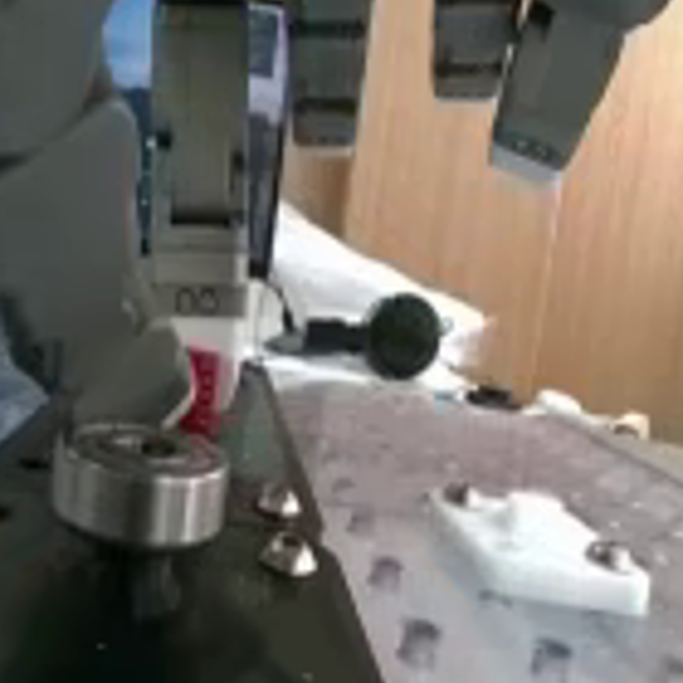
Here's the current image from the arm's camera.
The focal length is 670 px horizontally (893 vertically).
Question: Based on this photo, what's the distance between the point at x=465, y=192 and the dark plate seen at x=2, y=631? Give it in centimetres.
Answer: ~269.9 centimetres

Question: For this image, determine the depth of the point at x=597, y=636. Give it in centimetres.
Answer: ~13.4 centimetres

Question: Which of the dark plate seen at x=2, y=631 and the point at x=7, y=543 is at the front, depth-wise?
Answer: the dark plate seen at x=2, y=631

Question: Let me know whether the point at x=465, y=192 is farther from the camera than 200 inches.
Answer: no

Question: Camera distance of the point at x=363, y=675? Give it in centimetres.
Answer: ~8.6 centimetres

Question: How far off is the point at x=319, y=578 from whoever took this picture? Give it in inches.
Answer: ~4.3 inches

